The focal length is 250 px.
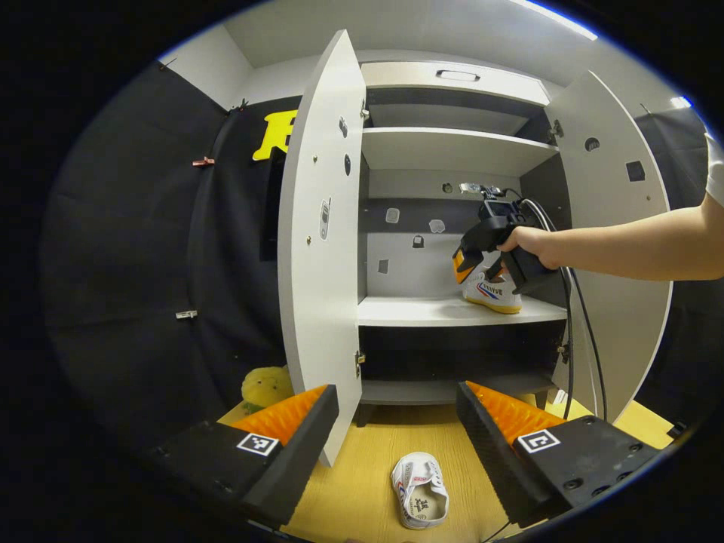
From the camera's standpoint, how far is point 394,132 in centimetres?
46.1

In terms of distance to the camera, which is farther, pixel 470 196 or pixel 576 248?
pixel 470 196

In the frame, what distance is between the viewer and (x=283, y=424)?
0.091 m

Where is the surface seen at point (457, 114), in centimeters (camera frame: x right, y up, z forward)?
(25.6, 52.6, 52.0)

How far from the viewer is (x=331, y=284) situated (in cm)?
30.6

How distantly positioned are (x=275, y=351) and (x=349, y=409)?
614 millimetres

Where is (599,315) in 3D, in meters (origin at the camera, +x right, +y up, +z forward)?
(0.426, -0.093, 0.271)

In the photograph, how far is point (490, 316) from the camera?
42.2cm

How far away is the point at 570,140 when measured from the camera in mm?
294

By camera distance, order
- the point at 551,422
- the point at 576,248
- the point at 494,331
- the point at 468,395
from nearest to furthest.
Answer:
the point at 551,422 < the point at 468,395 < the point at 576,248 < the point at 494,331

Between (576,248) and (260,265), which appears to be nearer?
(576,248)

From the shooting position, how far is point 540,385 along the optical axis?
379 millimetres

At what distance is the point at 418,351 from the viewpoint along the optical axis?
2.191ft

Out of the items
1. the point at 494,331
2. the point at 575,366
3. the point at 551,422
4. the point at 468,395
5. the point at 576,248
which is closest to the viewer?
the point at 551,422

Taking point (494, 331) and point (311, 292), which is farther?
point (494, 331)

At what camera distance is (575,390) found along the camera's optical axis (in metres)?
0.284

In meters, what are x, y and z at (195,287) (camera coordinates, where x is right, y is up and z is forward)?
(-0.693, -0.071, 0.823)

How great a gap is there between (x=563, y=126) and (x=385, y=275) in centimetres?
69.0

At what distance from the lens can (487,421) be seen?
81 mm

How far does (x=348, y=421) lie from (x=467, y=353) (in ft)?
1.434

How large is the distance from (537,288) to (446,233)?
0.331m

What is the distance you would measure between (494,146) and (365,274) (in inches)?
20.67

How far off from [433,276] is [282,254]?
0.574m
